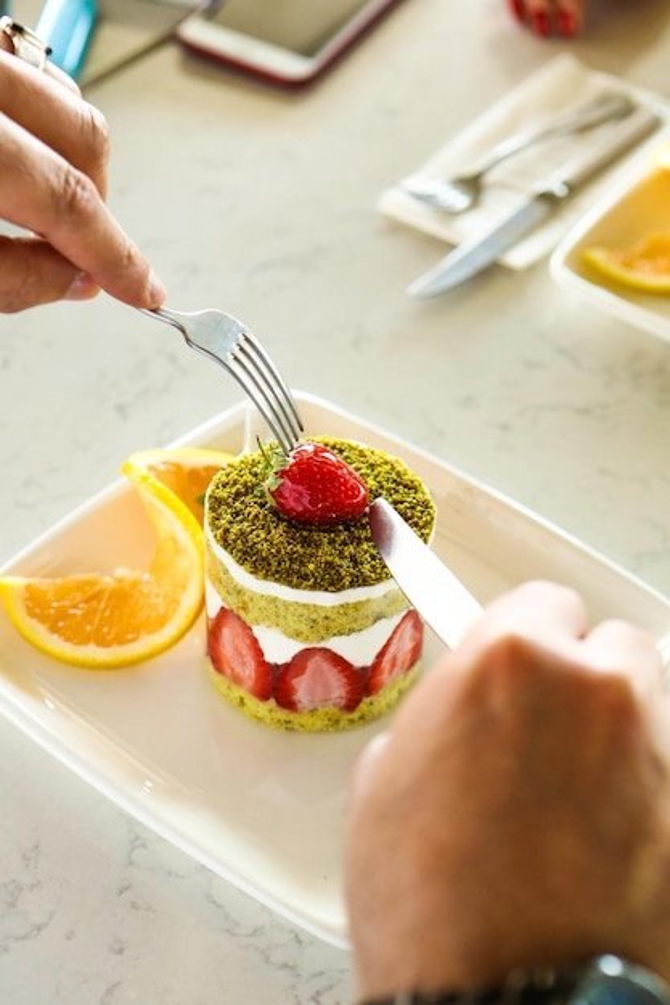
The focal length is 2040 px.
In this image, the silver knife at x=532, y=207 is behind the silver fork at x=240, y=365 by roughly 224 mm.
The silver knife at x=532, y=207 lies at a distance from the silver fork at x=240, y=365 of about 272 mm.
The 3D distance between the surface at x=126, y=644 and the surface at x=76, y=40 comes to 419 mm.
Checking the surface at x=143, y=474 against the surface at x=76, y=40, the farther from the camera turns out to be the surface at x=76, y=40.
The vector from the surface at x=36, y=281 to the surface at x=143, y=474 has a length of 95 mm.
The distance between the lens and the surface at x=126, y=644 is 761 mm.
